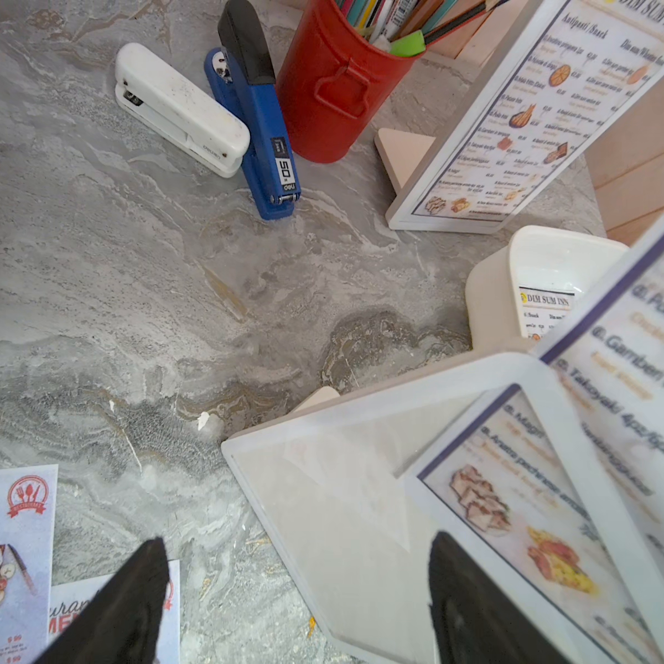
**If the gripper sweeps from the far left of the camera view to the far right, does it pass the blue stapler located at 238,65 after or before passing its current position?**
Before.

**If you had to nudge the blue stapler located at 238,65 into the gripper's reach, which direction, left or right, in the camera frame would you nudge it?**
Right.

